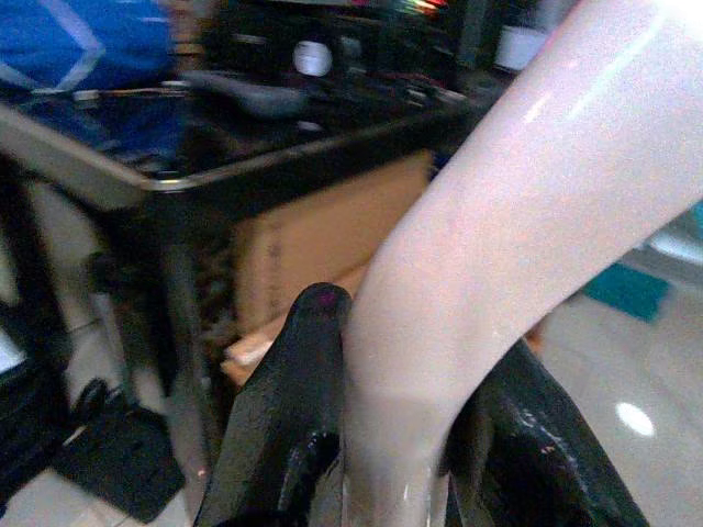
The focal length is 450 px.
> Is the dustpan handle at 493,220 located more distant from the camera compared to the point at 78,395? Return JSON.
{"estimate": false}
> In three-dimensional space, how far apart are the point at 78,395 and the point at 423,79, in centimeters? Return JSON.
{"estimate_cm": 98.8}
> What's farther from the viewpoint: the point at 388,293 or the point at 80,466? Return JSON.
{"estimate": "point at 80,466"}
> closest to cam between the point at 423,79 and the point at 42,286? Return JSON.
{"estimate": "point at 423,79"}
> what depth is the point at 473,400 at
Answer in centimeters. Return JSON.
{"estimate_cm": 6.1}
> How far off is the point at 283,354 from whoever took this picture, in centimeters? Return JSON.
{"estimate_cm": 6.4}
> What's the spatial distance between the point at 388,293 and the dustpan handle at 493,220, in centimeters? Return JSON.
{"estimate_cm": 1.7}
